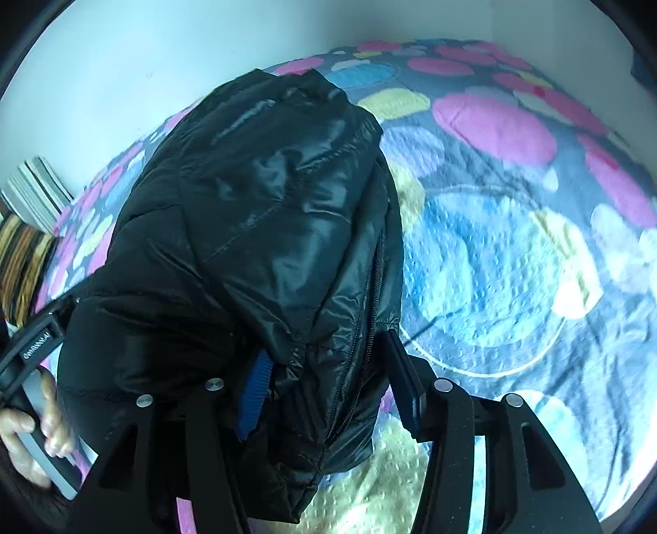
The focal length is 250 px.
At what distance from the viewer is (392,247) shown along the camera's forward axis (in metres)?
0.124

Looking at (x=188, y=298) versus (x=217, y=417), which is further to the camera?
(x=188, y=298)

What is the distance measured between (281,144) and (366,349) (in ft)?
0.345

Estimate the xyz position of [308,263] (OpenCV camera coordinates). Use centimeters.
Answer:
(-1.0, -0.5, 10.0)

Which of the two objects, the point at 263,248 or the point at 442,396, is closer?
the point at 442,396

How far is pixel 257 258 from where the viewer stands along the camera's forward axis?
95 millimetres

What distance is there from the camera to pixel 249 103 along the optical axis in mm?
123

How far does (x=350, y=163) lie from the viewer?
0.119m

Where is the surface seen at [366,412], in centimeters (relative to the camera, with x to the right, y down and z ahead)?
(1.5, 6.2, 10.2)

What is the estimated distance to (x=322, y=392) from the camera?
9.3 centimetres

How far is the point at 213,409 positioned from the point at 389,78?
0.464m

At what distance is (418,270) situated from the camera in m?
0.147

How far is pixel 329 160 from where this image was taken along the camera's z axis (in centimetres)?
11.6

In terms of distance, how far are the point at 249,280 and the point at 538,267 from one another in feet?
0.536

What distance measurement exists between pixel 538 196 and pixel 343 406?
207 millimetres

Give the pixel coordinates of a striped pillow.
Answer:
[29,222]

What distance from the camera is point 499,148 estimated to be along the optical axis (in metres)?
0.187

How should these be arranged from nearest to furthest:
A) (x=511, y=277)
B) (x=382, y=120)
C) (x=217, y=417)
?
(x=217, y=417), (x=511, y=277), (x=382, y=120)
